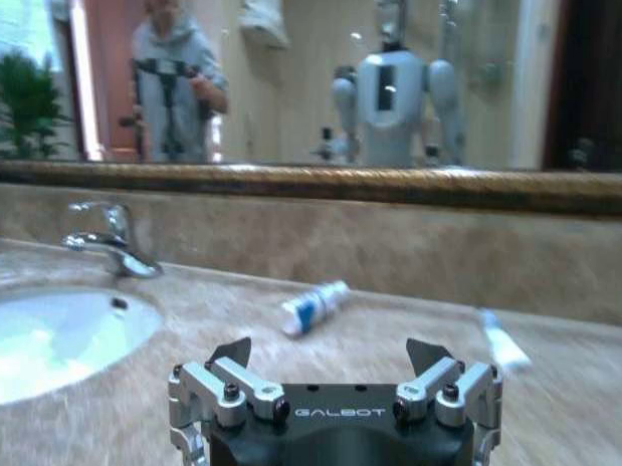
The point at column 369, row 351 has a depth from the camera of 44.9 cm.
From the viewpoint of this photo, the point at column 245, row 89 is 256.1 cm away.
The distance between the lens and the point at column 391, row 157 is 139.6 cm.
The point at column 166, row 345 sits 46.0 cm from the camera.
Of the point at column 583, row 230 and the point at column 349, row 31, the camera is closer to the point at column 583, row 230.
